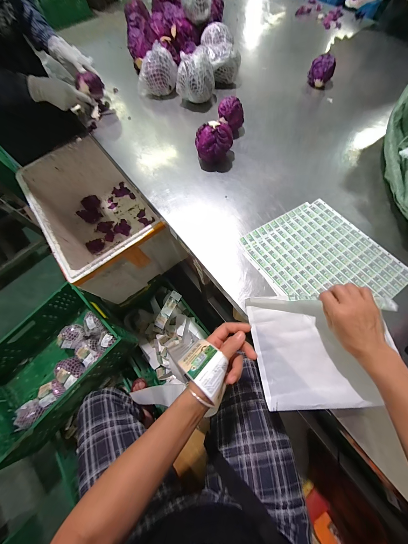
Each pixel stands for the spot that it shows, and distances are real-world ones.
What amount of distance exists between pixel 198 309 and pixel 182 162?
0.717 metres

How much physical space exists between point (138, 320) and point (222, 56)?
1.247m

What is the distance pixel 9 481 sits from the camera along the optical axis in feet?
3.322

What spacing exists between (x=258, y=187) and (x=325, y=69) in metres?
0.511

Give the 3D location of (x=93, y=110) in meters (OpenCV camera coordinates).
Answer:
(-0.394, -0.575, 0.720)

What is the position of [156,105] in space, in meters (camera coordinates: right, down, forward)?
(-0.181, -0.641, 0.777)

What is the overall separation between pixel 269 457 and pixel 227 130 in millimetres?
775

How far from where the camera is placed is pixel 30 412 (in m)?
0.851

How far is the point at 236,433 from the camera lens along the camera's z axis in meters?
0.433

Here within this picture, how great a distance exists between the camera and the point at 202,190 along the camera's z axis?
60.6 cm

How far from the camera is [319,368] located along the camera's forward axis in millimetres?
407

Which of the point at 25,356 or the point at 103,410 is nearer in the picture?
the point at 103,410

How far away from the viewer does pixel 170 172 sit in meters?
0.633

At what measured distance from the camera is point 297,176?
0.592 meters

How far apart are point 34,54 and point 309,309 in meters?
1.263

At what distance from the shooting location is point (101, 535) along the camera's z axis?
0.242 m

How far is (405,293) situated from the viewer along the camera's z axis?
1.478ft

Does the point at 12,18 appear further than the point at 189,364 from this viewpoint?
Yes

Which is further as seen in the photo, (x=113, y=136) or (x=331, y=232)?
(x=113, y=136)

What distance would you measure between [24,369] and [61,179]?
0.956 m

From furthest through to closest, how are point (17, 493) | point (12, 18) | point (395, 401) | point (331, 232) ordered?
point (17, 493) > point (12, 18) > point (331, 232) > point (395, 401)

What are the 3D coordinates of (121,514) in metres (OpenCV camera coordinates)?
(-0.104, 0.306, 0.255)

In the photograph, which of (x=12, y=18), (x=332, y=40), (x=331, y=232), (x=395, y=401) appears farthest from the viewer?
(x=332, y=40)
